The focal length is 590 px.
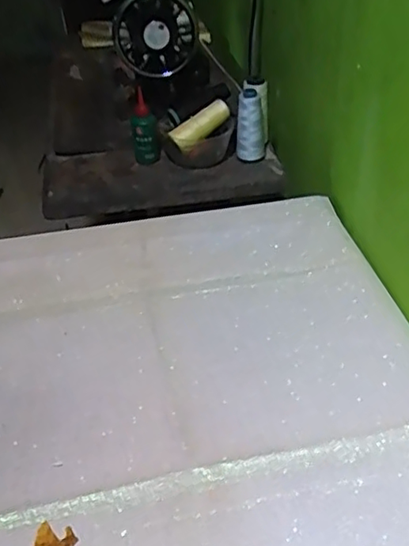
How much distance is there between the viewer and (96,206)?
0.919 m

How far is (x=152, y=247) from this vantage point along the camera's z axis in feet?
2.568

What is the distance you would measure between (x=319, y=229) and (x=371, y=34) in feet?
0.796

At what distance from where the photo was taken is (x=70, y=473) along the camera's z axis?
0.534 meters

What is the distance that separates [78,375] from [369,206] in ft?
1.309

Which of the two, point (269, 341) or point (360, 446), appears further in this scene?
point (269, 341)

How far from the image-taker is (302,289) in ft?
2.321

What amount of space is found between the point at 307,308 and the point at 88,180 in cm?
44.5

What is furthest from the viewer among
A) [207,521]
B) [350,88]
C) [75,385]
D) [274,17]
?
[274,17]

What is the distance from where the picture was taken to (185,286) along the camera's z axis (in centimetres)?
73.0

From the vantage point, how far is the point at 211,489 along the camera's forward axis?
1.666 ft

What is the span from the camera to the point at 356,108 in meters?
0.728

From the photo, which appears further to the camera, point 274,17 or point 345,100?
point 274,17

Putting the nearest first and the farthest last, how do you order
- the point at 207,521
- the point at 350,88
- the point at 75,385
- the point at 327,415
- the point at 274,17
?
the point at 207,521 < the point at 327,415 < the point at 75,385 < the point at 350,88 < the point at 274,17

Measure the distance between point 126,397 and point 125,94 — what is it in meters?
0.662

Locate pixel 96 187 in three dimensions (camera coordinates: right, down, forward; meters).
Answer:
(-0.170, -0.134, 0.951)

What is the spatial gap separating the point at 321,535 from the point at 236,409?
5.71 inches

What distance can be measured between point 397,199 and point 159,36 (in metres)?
0.486

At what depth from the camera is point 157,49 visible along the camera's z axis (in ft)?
3.097

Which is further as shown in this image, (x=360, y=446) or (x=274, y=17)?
(x=274, y=17)

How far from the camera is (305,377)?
23.18 inches

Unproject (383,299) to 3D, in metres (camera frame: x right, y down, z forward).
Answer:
(0.210, 0.031, 0.678)

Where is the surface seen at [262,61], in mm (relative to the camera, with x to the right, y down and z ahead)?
(104, -378, 1070)
